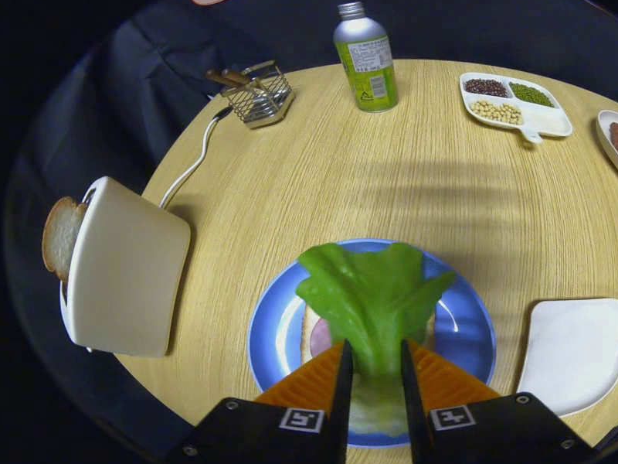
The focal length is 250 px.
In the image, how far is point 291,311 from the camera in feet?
0.738

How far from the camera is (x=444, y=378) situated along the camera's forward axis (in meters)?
0.081

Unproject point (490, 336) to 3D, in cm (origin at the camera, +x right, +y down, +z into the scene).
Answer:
(12.4, 8.6, 13.1)

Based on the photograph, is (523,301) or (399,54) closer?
(523,301)

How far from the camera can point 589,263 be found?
0.417 ft

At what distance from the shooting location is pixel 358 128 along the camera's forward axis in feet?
1.035

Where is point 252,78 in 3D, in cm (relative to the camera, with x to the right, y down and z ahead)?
(-9.8, -24.9, 29.7)

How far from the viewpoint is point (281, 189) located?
315mm

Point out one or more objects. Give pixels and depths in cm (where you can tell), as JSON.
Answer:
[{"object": "green-labelled metal bottle", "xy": [366, 59], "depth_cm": 22.5}, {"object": "round wooden table", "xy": [368, 179], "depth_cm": 27.1}, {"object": "cream toaster", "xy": [124, 271]}, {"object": "wire basket", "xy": [258, 93]}, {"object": "leafy greens", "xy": [368, 295], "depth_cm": 15.0}, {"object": "blue plate", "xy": [467, 332], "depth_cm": 15.2}]

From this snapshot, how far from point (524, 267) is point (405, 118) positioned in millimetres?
261

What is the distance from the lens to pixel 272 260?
27.3cm

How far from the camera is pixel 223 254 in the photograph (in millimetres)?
307

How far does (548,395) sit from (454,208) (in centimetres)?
23.8

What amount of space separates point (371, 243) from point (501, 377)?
0.598ft

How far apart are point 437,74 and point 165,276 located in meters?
0.549

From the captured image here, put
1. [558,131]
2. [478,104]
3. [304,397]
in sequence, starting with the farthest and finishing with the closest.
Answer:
[478,104], [558,131], [304,397]

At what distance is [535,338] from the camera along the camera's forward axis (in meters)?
0.129
